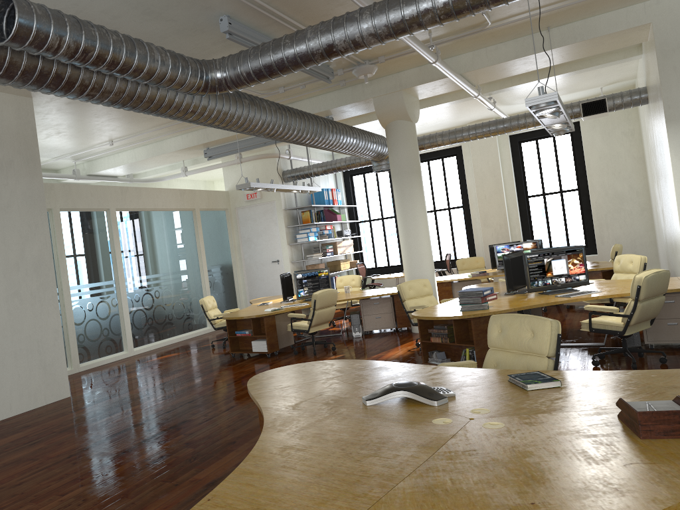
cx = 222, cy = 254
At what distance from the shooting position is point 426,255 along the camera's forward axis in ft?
33.4

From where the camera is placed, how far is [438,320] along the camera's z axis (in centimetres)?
742

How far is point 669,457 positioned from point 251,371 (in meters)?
6.72

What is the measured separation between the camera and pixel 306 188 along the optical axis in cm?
1196

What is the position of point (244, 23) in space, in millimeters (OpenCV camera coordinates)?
(256, -2730, 6947)

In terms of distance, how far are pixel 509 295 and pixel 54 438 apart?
6.00 metres

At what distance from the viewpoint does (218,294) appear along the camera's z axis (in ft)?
49.0

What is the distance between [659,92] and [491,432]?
786cm

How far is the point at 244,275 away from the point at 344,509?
13.5 metres

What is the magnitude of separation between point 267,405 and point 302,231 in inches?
450

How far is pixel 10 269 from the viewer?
26.4ft

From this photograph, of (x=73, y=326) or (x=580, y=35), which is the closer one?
(x=580, y=35)

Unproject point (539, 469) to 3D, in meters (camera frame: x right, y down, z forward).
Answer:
(1.23, 0.83, 2.29)

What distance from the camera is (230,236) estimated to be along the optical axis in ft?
51.2

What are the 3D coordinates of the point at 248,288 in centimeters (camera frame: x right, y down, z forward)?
(68, 89, 1562)

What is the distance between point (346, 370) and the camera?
14.8 ft

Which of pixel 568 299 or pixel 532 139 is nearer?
pixel 568 299

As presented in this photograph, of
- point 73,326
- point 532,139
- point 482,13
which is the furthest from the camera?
point 532,139

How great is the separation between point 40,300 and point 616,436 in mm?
7297

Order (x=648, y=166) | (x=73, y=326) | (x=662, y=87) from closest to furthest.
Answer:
(x=662, y=87) → (x=73, y=326) → (x=648, y=166)

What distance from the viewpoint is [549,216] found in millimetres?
21409

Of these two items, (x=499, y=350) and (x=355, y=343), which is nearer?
(x=499, y=350)

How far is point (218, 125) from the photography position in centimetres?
716
